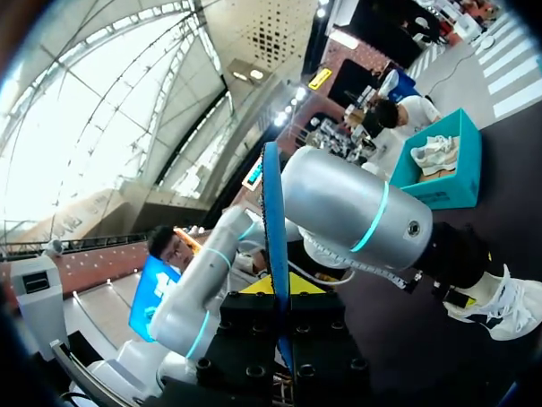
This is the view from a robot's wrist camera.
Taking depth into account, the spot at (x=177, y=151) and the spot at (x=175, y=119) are 4 ft apart.
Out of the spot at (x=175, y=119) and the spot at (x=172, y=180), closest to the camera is the spot at (x=175, y=119).
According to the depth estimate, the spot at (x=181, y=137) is 17 ft from the camera.
